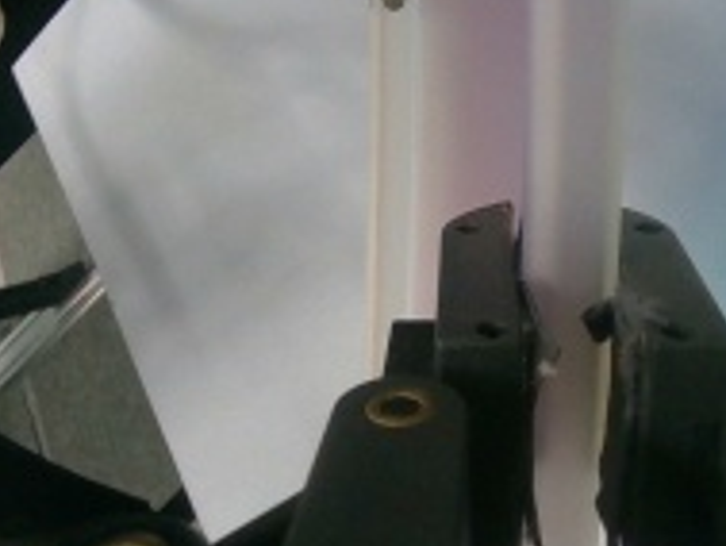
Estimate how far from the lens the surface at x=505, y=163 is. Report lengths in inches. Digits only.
6.7
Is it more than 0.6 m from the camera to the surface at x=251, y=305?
no
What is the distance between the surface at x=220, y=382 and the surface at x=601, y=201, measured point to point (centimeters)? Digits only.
24.6
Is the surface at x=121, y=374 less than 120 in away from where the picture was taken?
yes
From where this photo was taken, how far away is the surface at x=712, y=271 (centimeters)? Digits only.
21.8
